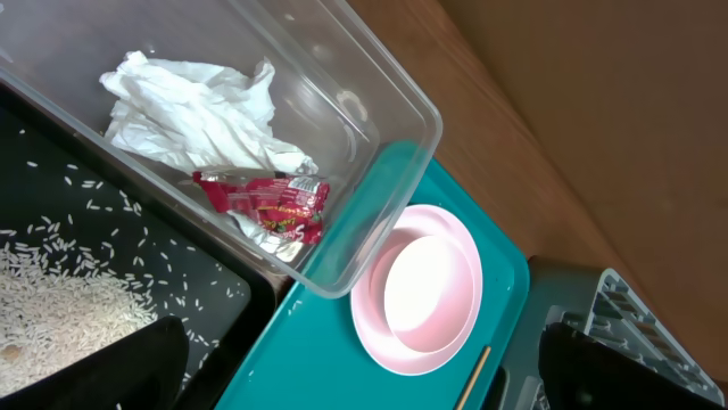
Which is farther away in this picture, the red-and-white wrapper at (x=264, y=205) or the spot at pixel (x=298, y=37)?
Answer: The spot at pixel (x=298, y=37).
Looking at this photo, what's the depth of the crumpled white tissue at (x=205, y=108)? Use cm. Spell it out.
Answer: Twenty-seven centimetres.
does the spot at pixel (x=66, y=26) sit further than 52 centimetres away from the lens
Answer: No.
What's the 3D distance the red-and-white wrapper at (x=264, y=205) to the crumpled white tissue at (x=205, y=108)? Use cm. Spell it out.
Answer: Eight centimetres.
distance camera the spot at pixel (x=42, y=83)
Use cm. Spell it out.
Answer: Twenty-six centimetres.
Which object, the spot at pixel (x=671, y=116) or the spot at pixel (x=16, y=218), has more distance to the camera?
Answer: The spot at pixel (x=671, y=116).
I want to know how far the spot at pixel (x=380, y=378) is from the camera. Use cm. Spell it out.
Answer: Forty centimetres.
